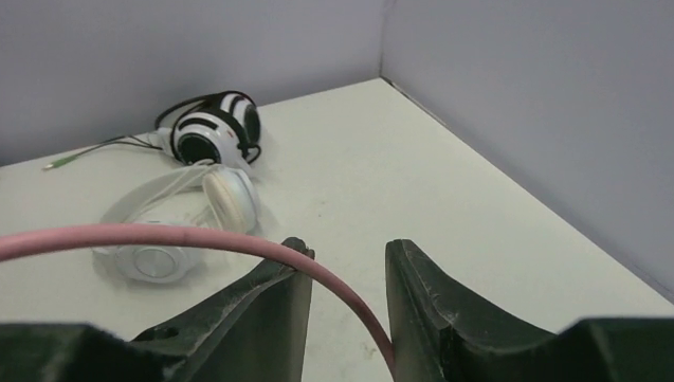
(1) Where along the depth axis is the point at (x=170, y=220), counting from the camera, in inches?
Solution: Roughly 23.9 in.
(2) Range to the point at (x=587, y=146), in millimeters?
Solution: Roughly 578 mm.
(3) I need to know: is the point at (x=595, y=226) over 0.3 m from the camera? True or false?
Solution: True.
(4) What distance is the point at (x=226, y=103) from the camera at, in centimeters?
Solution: Roughly 66.0 cm.
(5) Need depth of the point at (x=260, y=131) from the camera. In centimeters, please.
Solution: Roughly 71.8 cm.
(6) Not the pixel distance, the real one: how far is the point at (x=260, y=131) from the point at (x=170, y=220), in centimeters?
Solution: Roughly 19.7 cm.
